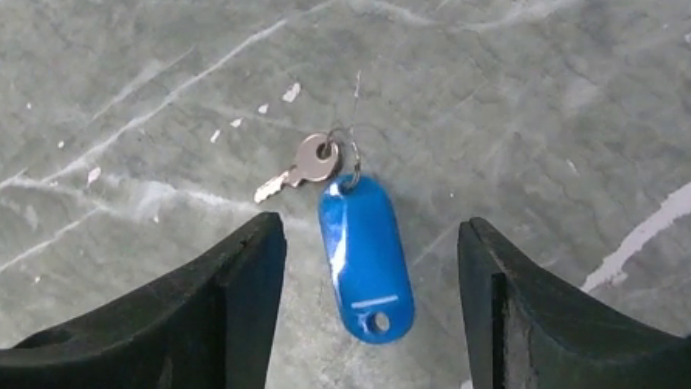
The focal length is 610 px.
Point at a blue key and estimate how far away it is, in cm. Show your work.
Position in the image: (360, 233)
Opposite edges: (330, 266), (401, 251)
Apparent size = sqrt((401 - 330)**2 + (266 - 251)**2) = 73 px
Physical size ~ 2.1 cm
Depth = focal length * physical size / apparent size = 610 * 2.1 / 73 = 17.5 cm
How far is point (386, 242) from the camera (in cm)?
17.2
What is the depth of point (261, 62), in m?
0.196
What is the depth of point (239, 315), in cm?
10.4
